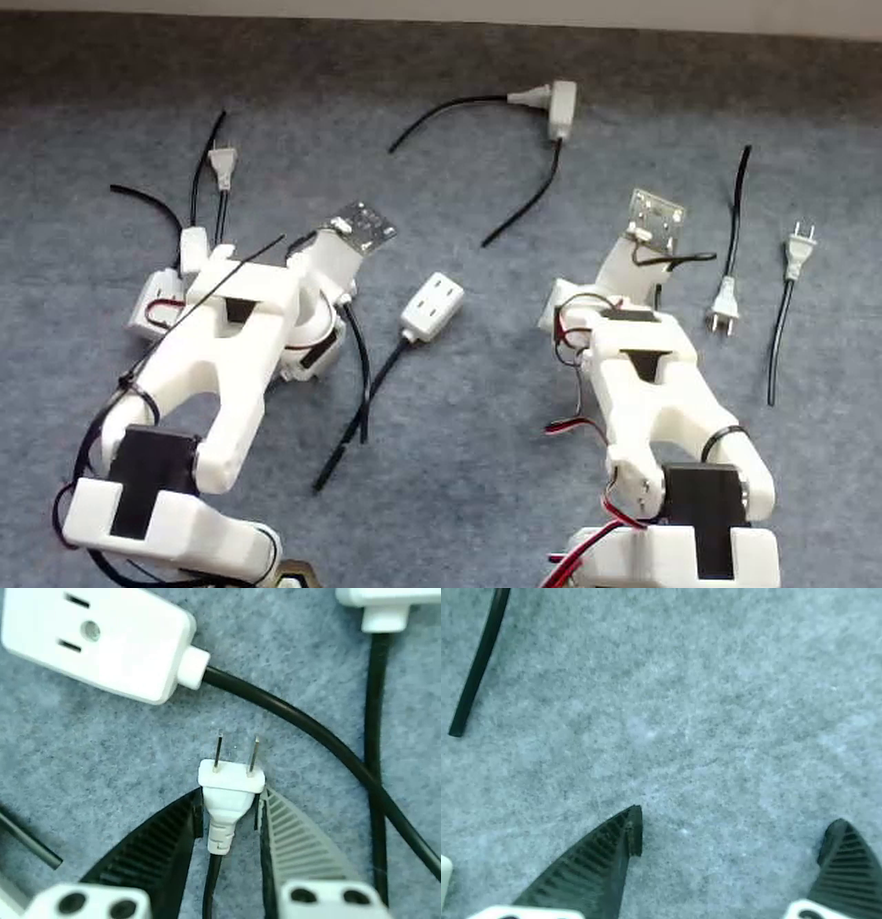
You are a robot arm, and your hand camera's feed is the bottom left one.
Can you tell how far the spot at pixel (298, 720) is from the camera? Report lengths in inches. About 4.2 inches.
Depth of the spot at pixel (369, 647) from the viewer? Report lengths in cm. About 10.1 centimeters.
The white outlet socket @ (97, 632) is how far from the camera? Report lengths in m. About 0.087 meters.
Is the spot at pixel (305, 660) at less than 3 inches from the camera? No.
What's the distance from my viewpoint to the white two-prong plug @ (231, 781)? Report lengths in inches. About 4.4 inches.
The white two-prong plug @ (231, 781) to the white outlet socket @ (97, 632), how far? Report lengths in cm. About 6.3 centimeters.
